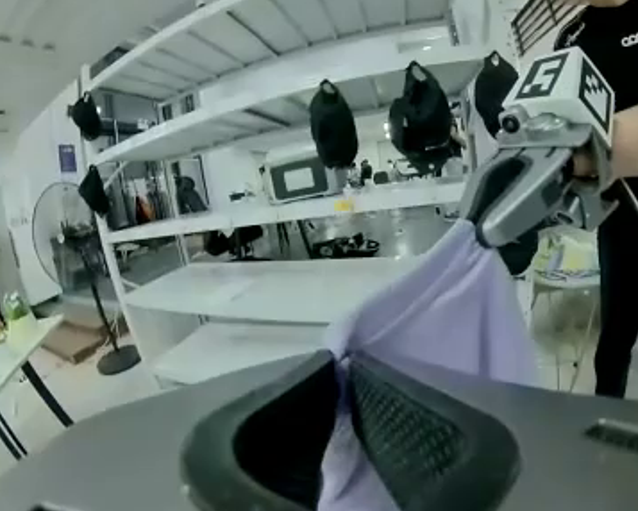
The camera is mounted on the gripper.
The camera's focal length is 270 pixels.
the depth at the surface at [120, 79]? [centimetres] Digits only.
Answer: 109.1
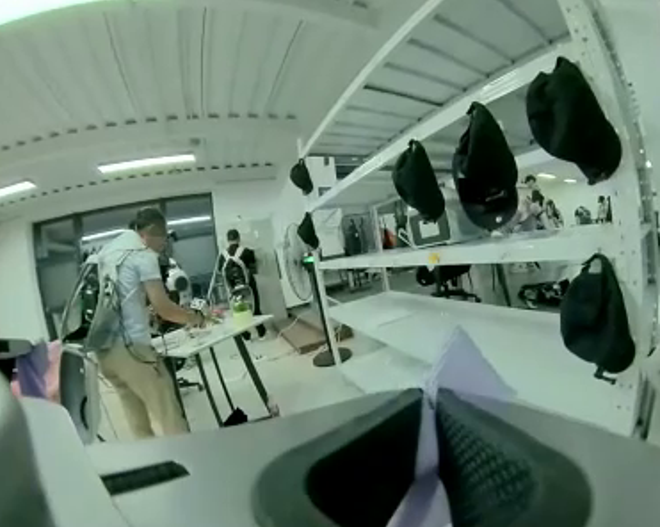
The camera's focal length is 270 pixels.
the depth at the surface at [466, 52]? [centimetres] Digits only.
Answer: 87.0
